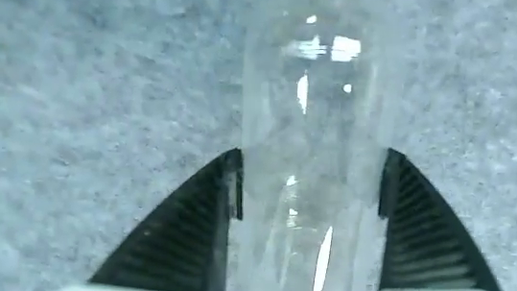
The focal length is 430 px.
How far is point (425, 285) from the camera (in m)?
0.080
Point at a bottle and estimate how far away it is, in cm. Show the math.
Position in the image: (313, 109)
Endpoints: (243, 114), (380, 118)
Apparent size = √((380 - 243)² + (118 - 114)²) = 137 px
Actual size ≈ 4.3 cm
Distance = focal length · actual size / apparent size = 430 · 4.3 / 137 = 13.5 cm
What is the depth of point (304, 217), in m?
0.146
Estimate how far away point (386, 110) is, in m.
0.132
